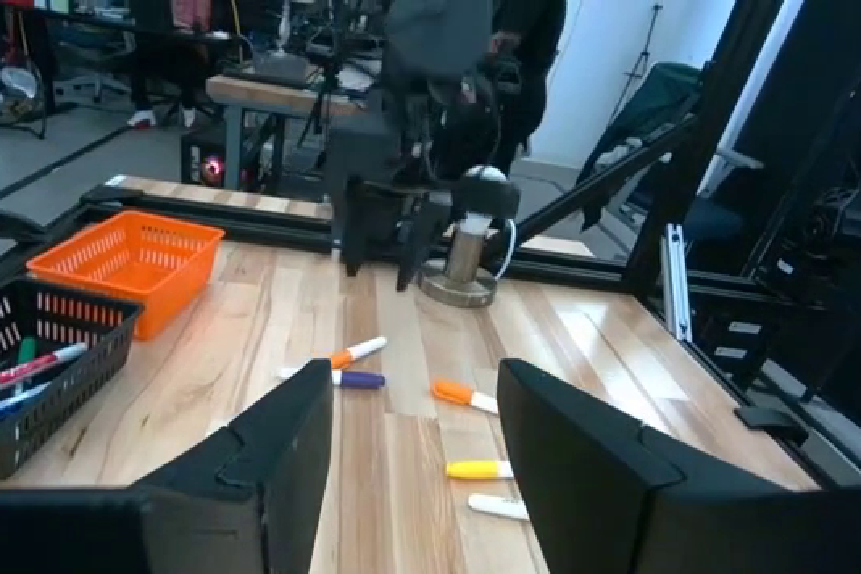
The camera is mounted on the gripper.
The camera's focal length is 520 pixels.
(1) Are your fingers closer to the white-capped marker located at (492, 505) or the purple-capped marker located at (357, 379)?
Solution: the white-capped marker
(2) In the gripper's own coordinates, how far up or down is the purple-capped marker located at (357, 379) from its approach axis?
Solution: down: 16.2 centimeters
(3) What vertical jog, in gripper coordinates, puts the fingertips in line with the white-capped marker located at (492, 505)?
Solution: down: 19.8 centimeters
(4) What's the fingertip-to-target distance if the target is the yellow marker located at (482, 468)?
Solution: roughly 29.5 centimeters
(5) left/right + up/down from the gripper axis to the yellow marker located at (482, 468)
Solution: right: 6.9 centimeters, down: 19.1 centimeters
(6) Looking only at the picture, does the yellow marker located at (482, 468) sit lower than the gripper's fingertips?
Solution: yes
